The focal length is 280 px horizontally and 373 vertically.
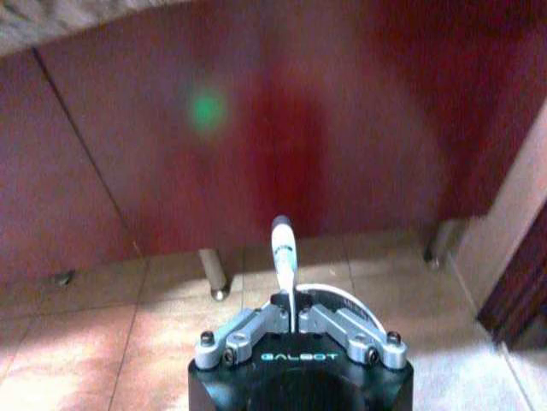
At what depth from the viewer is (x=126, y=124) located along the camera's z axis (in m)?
0.43

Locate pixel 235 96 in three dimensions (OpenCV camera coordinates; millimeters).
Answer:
(-60, -129, 416)

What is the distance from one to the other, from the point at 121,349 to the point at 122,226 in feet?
0.96

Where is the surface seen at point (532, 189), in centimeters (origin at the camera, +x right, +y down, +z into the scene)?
(45.3, -2.9, 48.8)

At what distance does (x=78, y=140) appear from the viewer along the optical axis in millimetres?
443

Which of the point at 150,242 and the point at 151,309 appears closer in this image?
the point at 150,242

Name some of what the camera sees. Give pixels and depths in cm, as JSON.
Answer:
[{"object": "white tube", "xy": [283, 244], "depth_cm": 24.4}]

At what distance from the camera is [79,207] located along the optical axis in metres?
0.52

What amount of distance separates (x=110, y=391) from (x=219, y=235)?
38.9cm

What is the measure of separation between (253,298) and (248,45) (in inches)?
19.67

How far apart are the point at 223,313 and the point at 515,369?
2.148ft

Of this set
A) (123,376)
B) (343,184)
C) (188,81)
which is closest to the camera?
(188,81)

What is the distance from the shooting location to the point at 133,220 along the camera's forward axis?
0.54m

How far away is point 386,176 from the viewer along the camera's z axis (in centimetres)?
51.2

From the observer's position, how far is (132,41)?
1.204 feet

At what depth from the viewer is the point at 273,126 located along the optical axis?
1.459 ft

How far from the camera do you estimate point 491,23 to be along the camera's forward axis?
0.38m

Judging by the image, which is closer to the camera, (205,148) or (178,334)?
(205,148)
